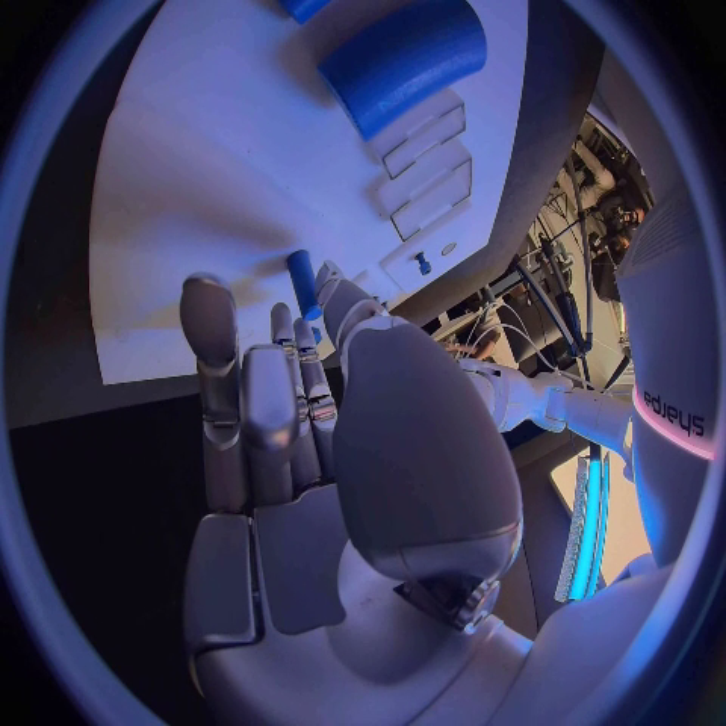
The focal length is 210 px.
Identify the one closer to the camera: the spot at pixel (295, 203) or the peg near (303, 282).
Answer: Closer: the spot at pixel (295, 203)
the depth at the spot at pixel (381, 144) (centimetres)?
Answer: Looks like 9.1 centimetres.
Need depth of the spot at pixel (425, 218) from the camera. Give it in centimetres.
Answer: It's roughly 14.5 centimetres from the lens.
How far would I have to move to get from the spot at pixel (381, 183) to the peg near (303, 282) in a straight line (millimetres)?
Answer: Best guess: 78 millimetres.
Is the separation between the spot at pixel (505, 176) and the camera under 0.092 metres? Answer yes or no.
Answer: no
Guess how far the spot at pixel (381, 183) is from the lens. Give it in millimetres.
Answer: 120 millimetres.
